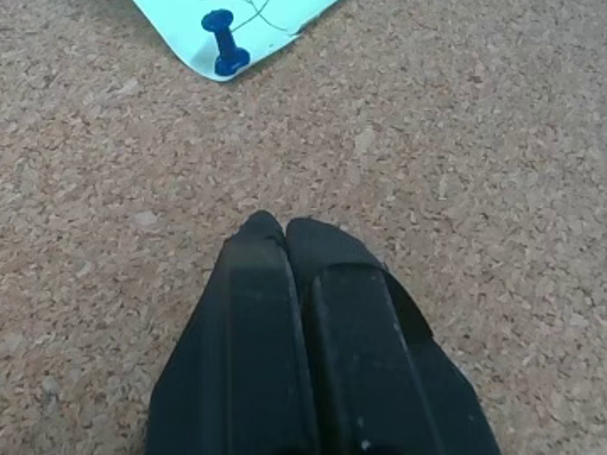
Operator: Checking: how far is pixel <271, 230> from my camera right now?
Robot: 102mm.
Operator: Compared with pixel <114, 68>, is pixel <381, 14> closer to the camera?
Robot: No.
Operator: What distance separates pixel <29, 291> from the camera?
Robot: 99mm.
